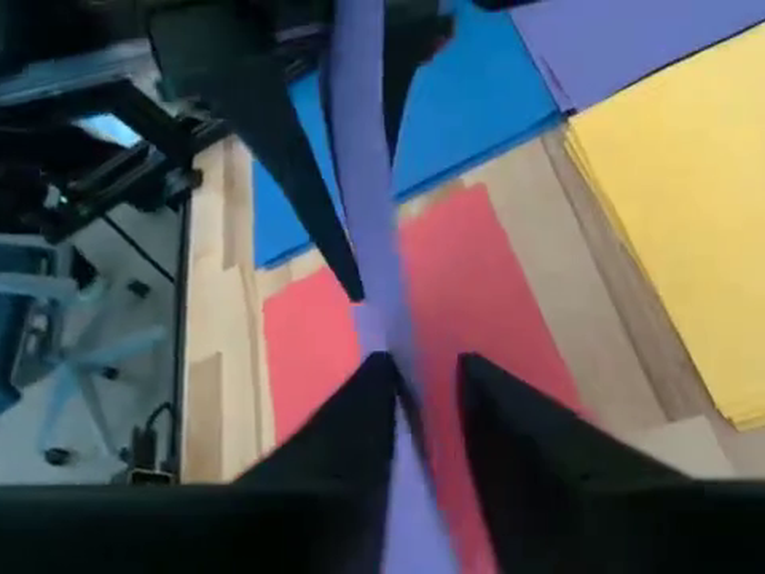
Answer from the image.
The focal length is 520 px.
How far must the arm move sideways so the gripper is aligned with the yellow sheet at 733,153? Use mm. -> Right by 213 millimetres.
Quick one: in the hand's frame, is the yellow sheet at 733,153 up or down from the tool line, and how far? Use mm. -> Up by 21 millimetres.
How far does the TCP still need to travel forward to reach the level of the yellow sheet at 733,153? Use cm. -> About 24.0 centimetres.
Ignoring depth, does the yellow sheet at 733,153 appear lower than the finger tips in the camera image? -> No.
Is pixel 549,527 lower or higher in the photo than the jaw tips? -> Lower.
